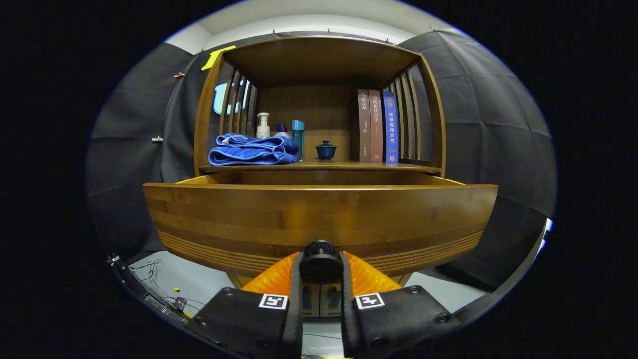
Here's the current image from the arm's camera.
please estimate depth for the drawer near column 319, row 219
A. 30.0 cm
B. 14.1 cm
B.
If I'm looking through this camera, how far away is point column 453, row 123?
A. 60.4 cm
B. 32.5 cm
A.
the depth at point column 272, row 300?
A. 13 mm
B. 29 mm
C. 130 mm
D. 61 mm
D.
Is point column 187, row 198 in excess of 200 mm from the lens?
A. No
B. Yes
A.
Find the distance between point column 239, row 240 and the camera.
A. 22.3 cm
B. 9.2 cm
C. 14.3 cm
C.
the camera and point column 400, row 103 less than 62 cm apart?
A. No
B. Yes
B.
